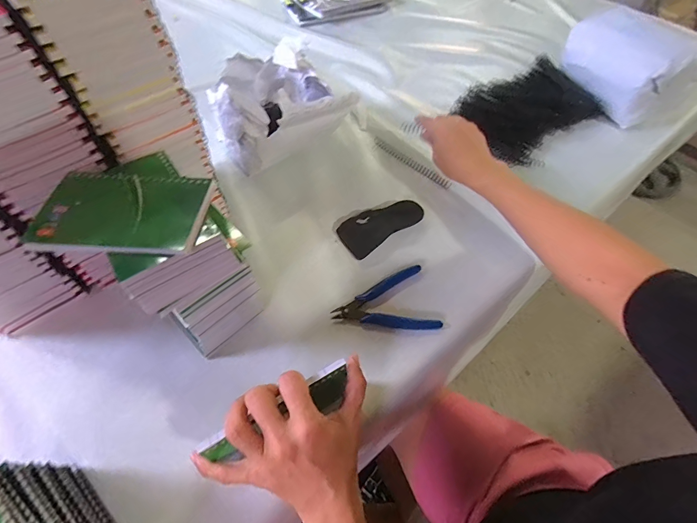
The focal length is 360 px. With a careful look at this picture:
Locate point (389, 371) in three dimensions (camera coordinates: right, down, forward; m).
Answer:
(0.045, 0.121, 0.397)

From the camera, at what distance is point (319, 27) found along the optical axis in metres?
0.786

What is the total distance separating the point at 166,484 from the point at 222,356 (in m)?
0.122

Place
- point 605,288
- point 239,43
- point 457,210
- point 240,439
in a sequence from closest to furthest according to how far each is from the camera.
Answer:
point 240,439
point 605,288
point 457,210
point 239,43

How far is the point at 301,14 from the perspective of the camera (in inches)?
33.27

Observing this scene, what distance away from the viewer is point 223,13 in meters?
0.847

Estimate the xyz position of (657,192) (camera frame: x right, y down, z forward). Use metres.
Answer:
(1.396, -0.313, 1.629)

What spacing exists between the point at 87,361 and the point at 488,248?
49.1 cm

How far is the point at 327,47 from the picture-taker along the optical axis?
758mm

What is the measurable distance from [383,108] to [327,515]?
1.942 feet

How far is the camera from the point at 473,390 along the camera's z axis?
116.6 centimetres

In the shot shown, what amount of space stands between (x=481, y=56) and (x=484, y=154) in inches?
16.75

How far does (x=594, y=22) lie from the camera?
570 mm

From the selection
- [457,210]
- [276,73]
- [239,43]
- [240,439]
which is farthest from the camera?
[239,43]

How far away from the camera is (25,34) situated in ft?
0.853

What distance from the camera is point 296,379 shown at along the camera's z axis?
0.959 feet

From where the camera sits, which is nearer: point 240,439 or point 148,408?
point 240,439

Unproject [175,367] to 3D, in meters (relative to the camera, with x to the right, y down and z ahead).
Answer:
(-0.186, 0.114, 0.388)

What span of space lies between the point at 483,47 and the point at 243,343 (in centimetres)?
77.2

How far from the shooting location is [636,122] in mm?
590

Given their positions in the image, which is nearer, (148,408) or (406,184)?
(148,408)

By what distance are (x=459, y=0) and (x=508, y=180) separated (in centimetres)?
88.8

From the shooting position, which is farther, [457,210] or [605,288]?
[457,210]
